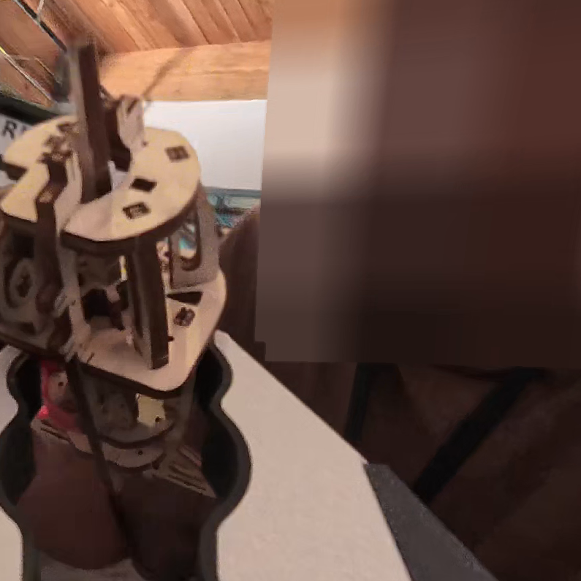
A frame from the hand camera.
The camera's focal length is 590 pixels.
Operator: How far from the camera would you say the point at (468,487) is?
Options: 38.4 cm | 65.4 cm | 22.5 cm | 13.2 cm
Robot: 38.4 cm
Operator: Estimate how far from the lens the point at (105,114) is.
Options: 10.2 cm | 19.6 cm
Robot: 10.2 cm
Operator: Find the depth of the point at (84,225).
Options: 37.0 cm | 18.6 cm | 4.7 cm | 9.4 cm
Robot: 9.4 cm
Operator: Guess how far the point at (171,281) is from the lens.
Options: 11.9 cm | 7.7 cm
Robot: 11.9 cm
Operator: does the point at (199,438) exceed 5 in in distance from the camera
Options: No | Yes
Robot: Yes
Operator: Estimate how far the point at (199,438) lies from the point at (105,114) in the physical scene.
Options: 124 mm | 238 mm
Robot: 238 mm
